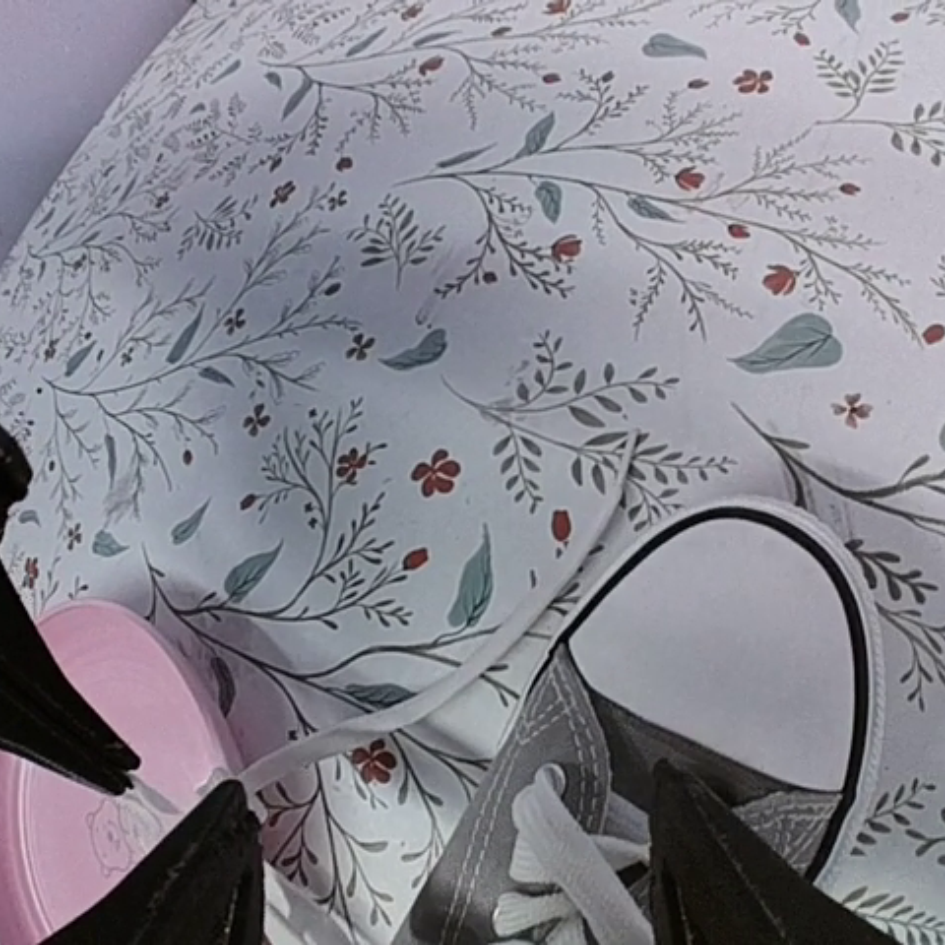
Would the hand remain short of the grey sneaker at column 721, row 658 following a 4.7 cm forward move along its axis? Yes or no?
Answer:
No
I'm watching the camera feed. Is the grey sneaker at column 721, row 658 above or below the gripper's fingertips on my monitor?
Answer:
Above
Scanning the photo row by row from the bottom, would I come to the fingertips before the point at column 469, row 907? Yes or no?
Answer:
No
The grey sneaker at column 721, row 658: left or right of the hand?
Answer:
right
